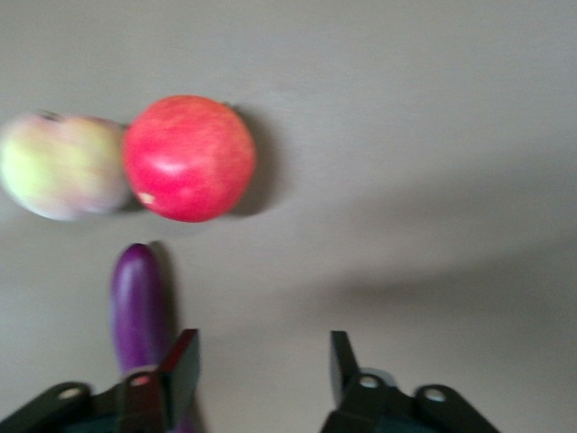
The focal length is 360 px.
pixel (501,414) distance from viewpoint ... 247 millimetres.
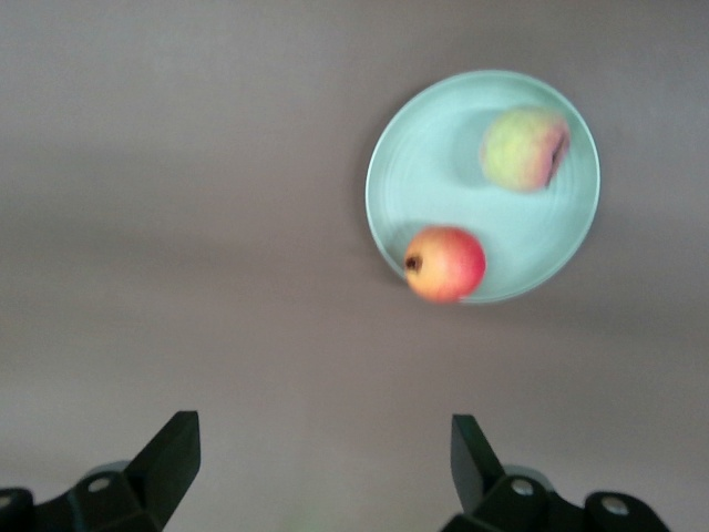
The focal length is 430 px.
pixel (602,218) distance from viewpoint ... 438 millimetres.
